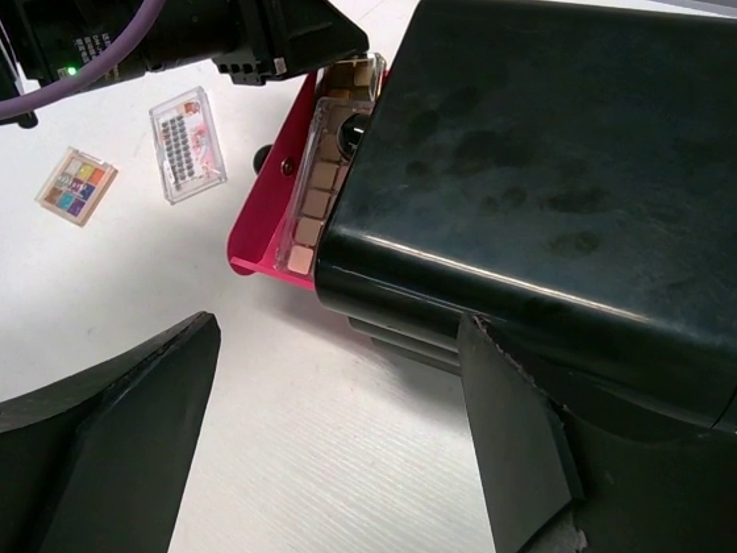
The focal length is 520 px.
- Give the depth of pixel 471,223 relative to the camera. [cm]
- 23.0 cm.
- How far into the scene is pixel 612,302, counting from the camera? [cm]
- 20.5 cm.
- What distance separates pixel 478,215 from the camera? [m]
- 0.231 m.
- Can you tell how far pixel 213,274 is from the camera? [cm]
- 47.2 cm.
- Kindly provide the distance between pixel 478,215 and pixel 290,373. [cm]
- 24.9 cm.
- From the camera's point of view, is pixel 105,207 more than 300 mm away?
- Yes.
